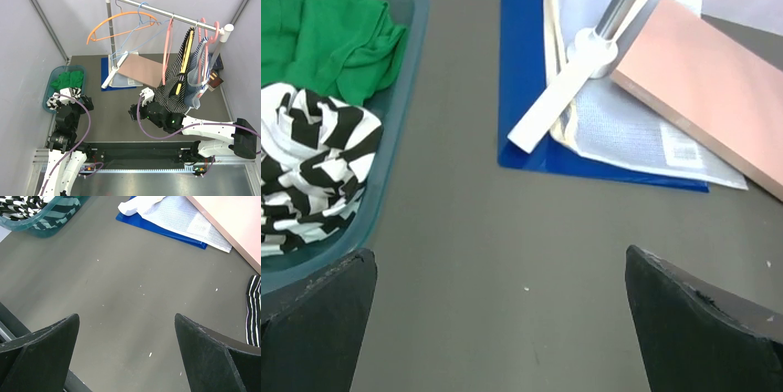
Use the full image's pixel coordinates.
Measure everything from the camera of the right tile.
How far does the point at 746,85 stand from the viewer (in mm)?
578

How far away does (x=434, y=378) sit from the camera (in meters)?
0.35

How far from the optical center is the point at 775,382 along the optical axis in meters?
0.07

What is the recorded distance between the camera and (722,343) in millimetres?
85

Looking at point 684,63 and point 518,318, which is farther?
point 684,63

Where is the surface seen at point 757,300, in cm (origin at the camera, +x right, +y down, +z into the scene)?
(24.2, 10.8, 45.7)

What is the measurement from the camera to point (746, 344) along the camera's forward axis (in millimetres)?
77

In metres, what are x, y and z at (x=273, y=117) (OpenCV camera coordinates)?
(-0.194, -0.061, 0.324)

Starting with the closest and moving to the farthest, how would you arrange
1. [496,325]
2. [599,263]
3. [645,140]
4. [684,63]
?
[496,325] < [599,263] < [645,140] < [684,63]

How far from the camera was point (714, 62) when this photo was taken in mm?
580

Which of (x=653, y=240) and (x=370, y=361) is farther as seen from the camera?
(x=653, y=240)

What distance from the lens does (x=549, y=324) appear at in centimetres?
39.1

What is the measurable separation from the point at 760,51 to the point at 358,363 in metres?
0.69

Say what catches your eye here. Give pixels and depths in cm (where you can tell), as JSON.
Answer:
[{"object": "white mesh sheet", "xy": [633, 123]}, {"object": "translucent teal plastic bin", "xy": [407, 56], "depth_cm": 38.6}, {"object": "bright green cloth", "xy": [280, 36], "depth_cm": 38.7}, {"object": "tilted pink board", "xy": [733, 101], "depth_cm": 54.9}, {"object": "blue mat", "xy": [517, 67], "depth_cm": 52.6}]

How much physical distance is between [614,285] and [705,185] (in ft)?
0.57

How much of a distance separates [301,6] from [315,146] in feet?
0.62

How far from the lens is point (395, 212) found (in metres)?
0.40

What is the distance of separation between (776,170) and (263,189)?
1.741ft
